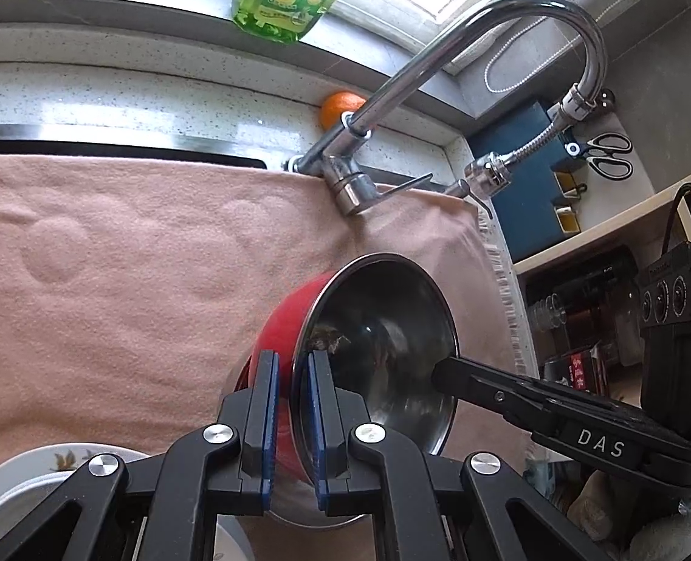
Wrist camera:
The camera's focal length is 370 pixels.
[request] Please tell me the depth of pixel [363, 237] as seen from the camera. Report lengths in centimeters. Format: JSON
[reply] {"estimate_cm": 38}
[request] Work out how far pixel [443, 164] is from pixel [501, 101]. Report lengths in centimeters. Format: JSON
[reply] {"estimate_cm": 16}
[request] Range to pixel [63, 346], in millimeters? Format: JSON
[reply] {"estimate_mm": 187}
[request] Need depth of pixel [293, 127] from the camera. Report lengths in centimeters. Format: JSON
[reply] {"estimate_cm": 43}
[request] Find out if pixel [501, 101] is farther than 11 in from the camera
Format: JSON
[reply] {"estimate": true}
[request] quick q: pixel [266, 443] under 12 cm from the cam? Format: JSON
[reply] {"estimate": true}
